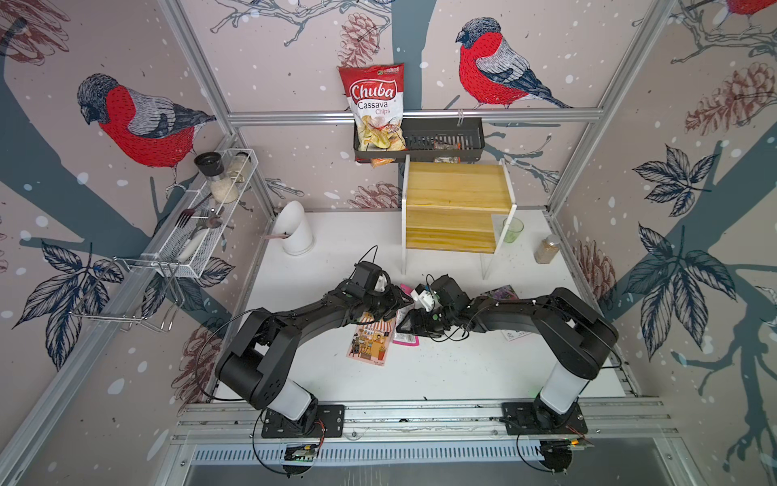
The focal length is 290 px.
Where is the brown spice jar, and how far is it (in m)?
(547, 249), 0.999 m
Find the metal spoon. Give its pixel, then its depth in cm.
(214, 221), 71.9 cm
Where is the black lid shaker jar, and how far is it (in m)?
(222, 186), 0.793 m
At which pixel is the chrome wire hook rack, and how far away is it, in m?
(130, 293), 0.582 m
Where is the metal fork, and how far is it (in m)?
(185, 216), 0.717 m
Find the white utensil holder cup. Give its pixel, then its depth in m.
(290, 218), 1.060 m
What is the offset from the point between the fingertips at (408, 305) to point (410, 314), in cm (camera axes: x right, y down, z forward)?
0.2, 0.5, -7.0
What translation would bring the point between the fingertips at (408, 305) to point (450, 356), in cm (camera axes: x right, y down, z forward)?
12.1, 14.2, -1.7
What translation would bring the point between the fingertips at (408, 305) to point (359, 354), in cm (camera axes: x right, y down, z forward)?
-14.4, 13.7, -1.8
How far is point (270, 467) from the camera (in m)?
0.69
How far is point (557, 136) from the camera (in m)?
1.05
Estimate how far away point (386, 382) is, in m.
0.82
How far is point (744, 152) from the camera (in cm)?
57.5
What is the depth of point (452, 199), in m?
0.80
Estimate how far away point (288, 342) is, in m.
0.45
